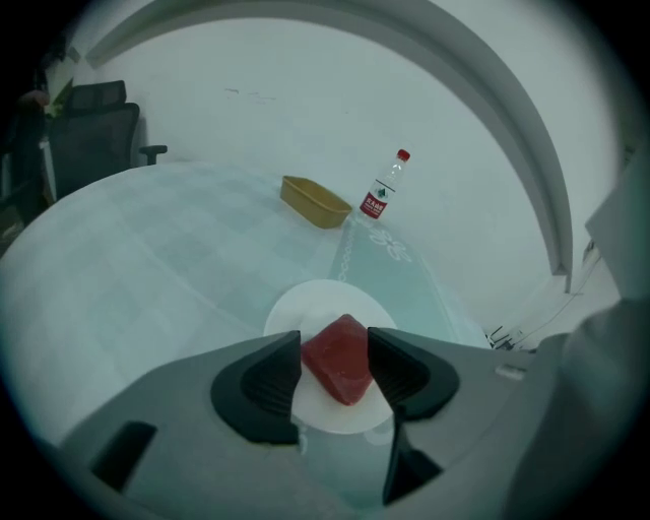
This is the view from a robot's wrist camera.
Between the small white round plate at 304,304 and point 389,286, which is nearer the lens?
The closer one is the small white round plate at 304,304.
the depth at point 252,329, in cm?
The depth is 12.0 cm.
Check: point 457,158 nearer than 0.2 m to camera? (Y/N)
N
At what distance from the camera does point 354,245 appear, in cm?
I'd estimate 31.7 cm.
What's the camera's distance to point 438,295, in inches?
Somewhere near 12.9 in.
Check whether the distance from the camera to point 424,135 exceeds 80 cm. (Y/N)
N
